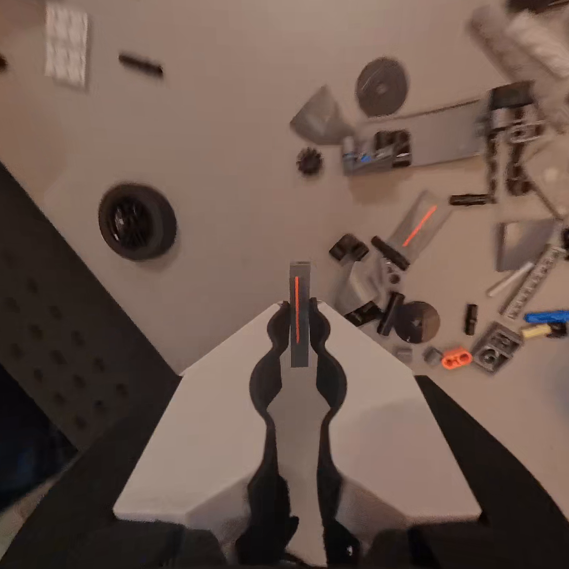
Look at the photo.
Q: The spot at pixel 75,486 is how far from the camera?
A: 6.4 cm
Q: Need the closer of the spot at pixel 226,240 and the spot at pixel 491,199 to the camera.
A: the spot at pixel 491,199
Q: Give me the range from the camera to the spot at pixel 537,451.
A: 19.6 cm
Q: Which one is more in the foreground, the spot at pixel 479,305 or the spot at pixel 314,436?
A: the spot at pixel 479,305
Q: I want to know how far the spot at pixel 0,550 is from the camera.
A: 162.4 cm
